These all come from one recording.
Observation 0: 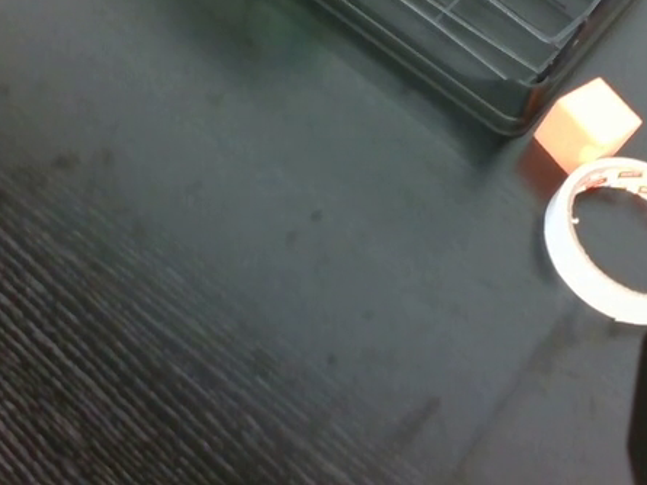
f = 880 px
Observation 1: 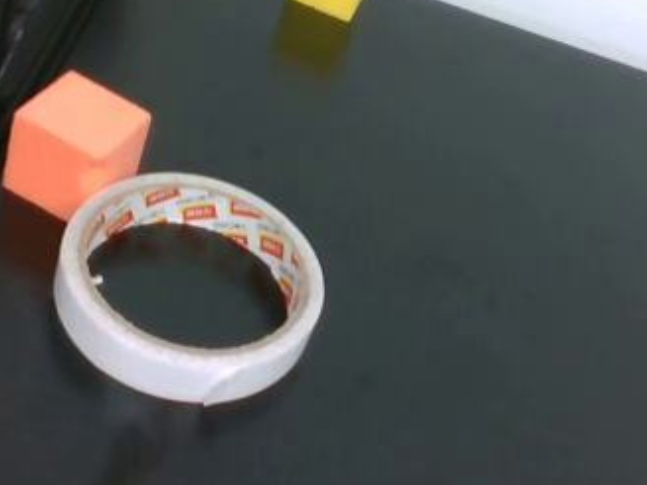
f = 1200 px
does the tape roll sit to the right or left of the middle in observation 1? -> Left.
